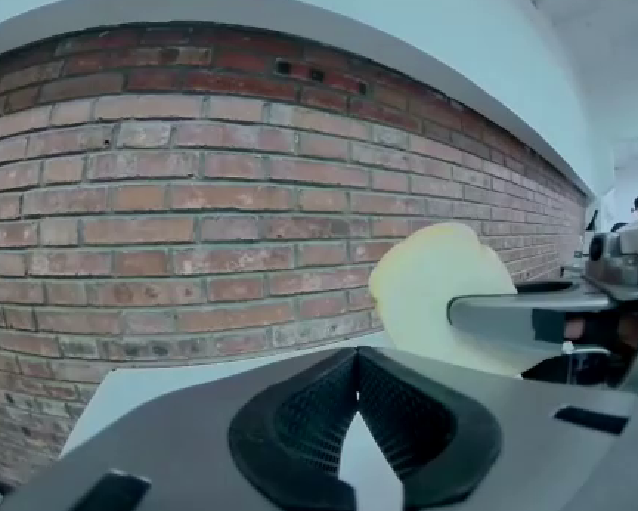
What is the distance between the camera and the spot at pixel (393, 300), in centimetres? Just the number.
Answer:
16.3
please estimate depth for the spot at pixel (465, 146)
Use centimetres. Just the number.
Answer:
58.6
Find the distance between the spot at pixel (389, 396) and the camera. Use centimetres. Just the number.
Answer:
8.0
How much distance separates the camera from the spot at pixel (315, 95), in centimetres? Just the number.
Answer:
42.3
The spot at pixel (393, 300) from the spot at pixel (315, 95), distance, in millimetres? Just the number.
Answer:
469
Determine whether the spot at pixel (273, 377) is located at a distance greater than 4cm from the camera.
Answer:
Yes
